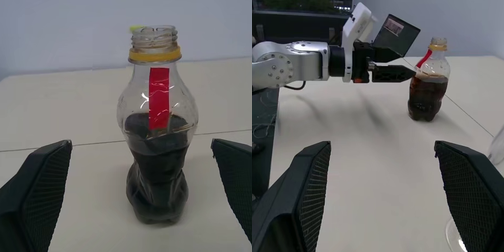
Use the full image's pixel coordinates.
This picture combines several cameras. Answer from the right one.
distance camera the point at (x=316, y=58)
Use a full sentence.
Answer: The estimated depth of the point at (x=316, y=58) from the camera is 32.4 cm.
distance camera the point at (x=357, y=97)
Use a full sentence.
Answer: The estimated depth of the point at (x=357, y=97) from the camera is 46.3 cm.
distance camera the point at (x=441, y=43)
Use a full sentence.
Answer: The estimated depth of the point at (x=441, y=43) from the camera is 35.7 cm.
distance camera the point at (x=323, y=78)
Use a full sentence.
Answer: The estimated depth of the point at (x=323, y=78) from the camera is 34.7 cm.
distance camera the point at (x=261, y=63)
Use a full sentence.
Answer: The estimated depth of the point at (x=261, y=63) from the camera is 29.1 cm.
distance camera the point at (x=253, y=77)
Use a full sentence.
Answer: The estimated depth of the point at (x=253, y=77) from the camera is 29.7 cm.
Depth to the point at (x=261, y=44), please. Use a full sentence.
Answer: The camera depth at the point at (x=261, y=44) is 30.0 cm.
